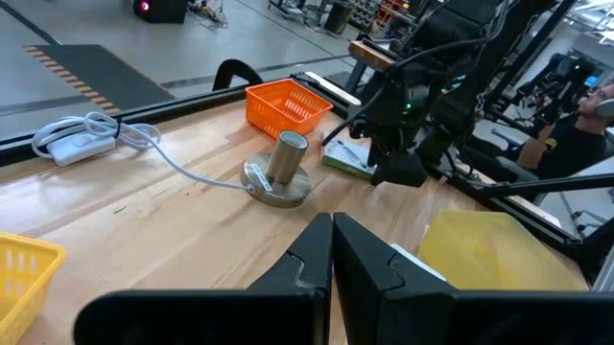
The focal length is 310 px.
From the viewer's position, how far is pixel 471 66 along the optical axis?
1.317 ft

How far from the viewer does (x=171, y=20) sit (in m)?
3.294

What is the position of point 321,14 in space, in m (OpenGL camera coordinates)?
(0.195, 2.470, -4.751)

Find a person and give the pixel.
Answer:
(576, 134)

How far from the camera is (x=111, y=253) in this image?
279 mm

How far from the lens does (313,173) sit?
50.9 cm

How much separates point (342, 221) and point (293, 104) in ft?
1.909

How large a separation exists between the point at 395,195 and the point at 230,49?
332.4cm

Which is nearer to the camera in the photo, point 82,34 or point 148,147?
point 148,147

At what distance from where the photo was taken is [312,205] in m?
0.446

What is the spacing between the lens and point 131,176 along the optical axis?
35.6 centimetres

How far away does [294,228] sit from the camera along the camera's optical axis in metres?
0.395

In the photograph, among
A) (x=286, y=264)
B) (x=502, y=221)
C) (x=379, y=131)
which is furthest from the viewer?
(x=502, y=221)

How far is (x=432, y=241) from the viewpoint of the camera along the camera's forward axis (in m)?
0.437

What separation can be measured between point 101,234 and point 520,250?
0.583m

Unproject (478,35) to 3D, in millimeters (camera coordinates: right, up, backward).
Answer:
(211, 175, -385)

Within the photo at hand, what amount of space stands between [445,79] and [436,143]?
309 mm
